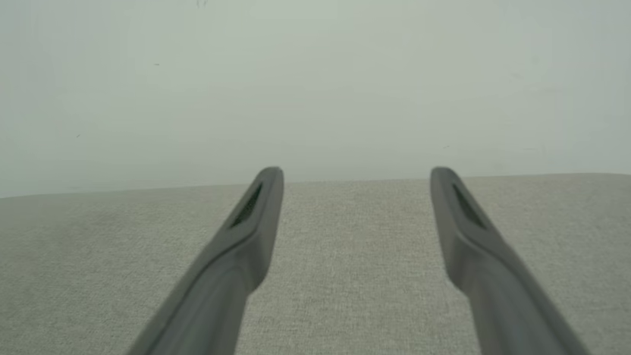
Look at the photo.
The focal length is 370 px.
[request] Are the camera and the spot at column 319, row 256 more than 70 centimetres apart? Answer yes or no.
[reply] no
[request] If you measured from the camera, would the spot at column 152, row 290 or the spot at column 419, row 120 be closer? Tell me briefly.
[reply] Going with the spot at column 152, row 290.
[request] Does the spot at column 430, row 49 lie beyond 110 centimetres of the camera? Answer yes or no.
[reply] no
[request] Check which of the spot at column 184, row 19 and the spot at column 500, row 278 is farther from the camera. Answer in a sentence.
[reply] I'd go with the spot at column 184, row 19.
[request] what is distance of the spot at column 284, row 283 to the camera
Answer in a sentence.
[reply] The depth is 32.5 centimetres.
